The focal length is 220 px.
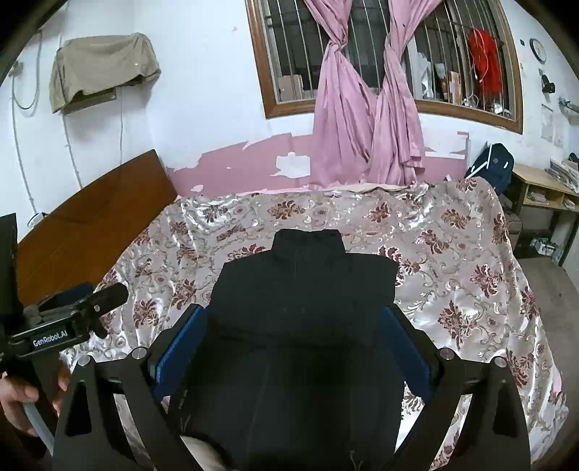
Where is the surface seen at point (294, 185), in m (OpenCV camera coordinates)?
(0.021, -0.380, 1.382)

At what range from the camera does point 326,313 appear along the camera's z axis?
1.610ft

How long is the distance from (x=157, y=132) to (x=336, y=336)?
1730 mm

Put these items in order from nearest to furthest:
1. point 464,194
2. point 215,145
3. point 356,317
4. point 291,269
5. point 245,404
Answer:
point 245,404 < point 356,317 < point 291,269 < point 464,194 < point 215,145

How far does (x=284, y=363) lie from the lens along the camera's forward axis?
41.8cm

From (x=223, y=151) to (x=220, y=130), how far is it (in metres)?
0.141

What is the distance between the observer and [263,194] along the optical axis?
1.226 metres

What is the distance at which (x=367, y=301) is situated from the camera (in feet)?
1.631

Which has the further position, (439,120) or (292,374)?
(439,120)

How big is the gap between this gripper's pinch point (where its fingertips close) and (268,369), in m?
0.365

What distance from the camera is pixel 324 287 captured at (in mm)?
564

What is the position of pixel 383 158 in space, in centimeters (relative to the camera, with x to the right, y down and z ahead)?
(50.5, -47.8, 108.5)

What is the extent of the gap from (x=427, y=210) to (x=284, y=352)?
927mm

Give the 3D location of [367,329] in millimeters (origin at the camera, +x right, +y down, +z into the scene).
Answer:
(165, 182, 436)

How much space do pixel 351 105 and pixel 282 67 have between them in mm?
483

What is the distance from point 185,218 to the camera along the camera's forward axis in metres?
1.283

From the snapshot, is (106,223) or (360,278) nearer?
(360,278)

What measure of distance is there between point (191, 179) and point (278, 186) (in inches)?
26.58

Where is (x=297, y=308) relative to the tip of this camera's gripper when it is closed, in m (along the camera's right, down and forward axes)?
(0.013, 0.115, 0.385)

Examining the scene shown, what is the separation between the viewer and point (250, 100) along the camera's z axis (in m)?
1.096

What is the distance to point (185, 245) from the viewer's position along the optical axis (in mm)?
1046

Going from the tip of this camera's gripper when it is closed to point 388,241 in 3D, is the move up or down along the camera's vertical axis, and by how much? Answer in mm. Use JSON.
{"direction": "up", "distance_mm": 48}

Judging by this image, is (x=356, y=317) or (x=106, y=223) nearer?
(x=356, y=317)

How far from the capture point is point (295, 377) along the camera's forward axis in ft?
1.289

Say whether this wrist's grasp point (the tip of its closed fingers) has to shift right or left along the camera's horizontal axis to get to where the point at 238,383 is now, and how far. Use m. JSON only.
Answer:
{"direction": "left", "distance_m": 0.113}

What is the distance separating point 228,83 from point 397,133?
3.347 ft

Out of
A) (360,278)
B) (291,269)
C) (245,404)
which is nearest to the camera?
(245,404)
